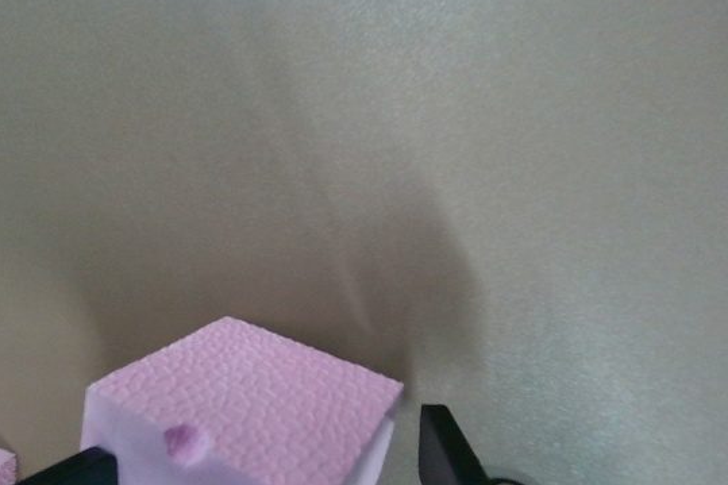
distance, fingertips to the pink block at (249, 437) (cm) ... 4.8
